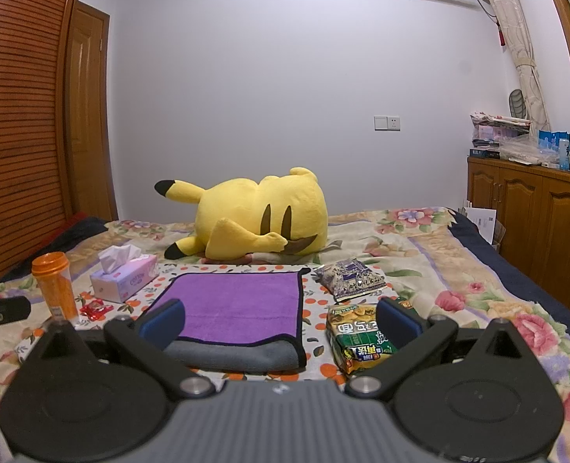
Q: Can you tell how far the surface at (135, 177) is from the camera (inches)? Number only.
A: 77.5
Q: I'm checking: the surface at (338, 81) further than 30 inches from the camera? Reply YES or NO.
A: YES
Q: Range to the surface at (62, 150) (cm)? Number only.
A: 88.6
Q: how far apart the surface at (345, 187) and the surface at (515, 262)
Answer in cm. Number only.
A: 117.0
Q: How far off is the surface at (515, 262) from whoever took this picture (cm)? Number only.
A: 119.5
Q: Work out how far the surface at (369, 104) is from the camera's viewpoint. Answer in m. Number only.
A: 1.685
